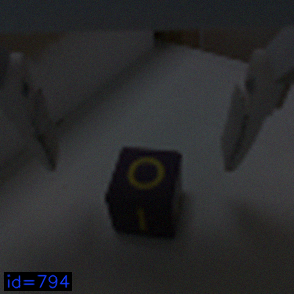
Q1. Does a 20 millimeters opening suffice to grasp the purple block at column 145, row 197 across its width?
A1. No.

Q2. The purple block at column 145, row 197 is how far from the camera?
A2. 171 millimeters.

